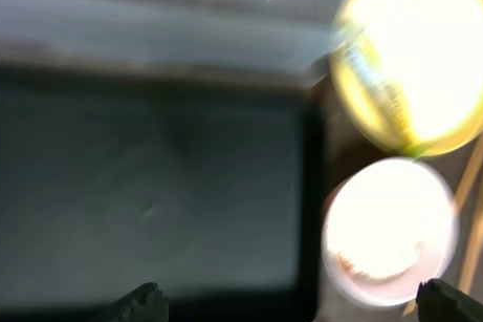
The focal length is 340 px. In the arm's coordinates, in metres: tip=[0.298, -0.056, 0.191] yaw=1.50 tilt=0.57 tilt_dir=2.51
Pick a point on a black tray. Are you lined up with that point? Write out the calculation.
Black tray: pixel (135, 181)
Where the gripper would land: (209, 222)
Gap right in the picture ≈ -0.056 m
Gap up in the picture ≈ 0.033 m
Picture right, in the arm's axes = (cos(yaw), sin(yaw)) = (cos(1.50), sin(1.50)) = (0.071, 0.997)
Picture up, in the arm's axes = (-sin(yaw), cos(yaw)) = (-0.997, 0.071)
Move = gap right × picture right + gap up × picture up = -0.056 × (0.071, 0.997) + 0.033 × (-0.997, 0.071) = (-0.037, -0.053) m
New position = tip + move = (0.298, -0.056) + (-0.037, -0.053) = (0.261, -0.109) m
Distance to move = √((-0.037)² + (-0.053)²) = 0.065 m
Lined up (within 0.02 m)? 0.065 ≥ 0.02, so no
